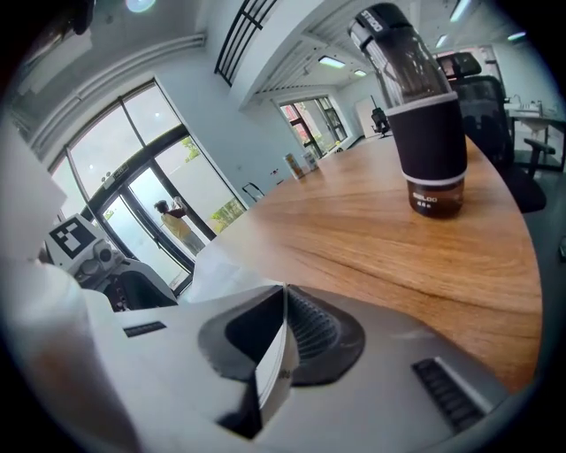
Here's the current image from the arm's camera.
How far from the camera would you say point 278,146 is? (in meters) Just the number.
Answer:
3.10
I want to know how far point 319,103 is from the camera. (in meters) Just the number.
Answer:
4.31
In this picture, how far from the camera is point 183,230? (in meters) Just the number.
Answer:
2.02
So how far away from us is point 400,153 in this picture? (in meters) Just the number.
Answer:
0.13
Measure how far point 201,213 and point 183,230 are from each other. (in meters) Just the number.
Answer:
0.63
